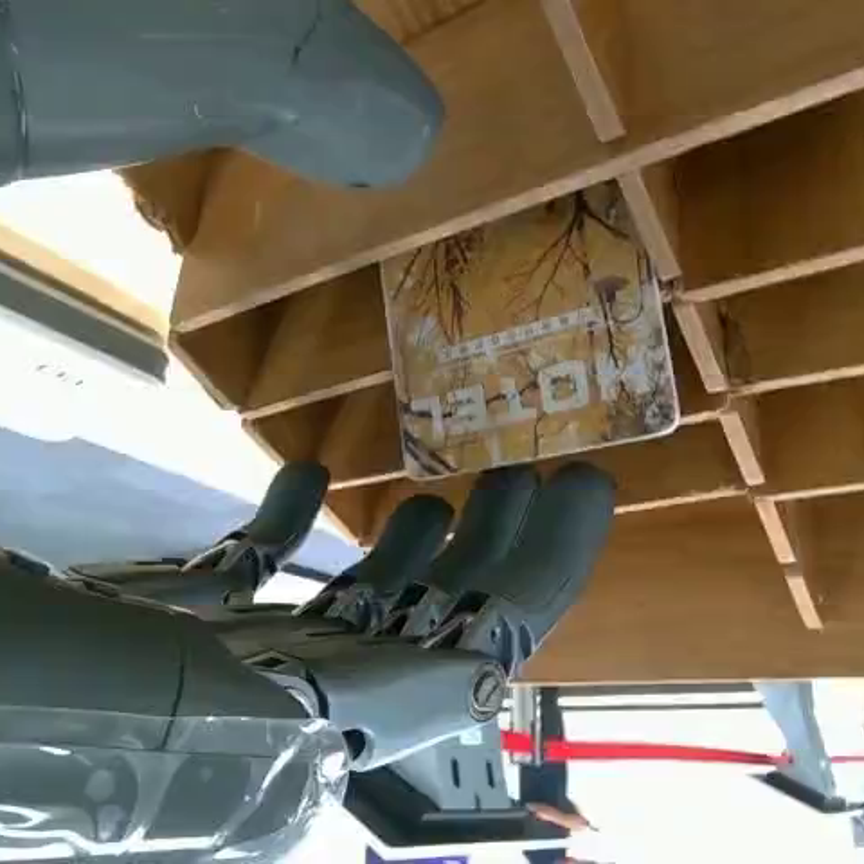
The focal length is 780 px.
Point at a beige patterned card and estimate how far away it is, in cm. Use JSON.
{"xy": [531, 360], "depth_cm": 13.7}
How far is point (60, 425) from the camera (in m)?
0.345
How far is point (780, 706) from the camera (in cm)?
317.3
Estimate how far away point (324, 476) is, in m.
0.184
